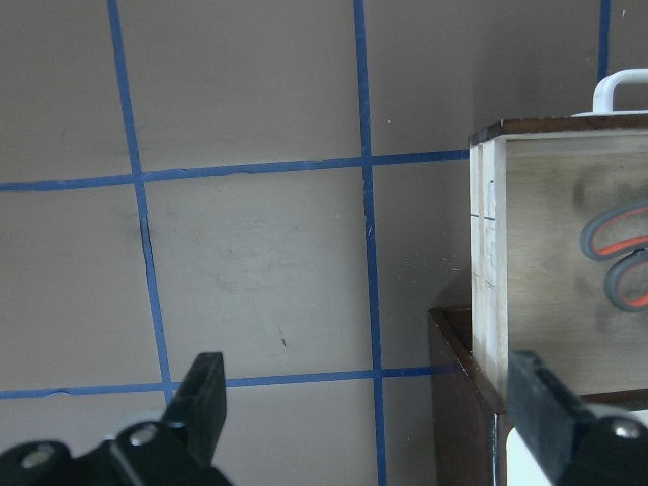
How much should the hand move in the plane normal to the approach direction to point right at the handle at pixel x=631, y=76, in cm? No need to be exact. 20 right, then 12 up
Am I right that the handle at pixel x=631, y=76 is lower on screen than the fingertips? no
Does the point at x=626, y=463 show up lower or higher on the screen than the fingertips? lower
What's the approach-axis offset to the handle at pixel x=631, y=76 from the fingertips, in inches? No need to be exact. 8
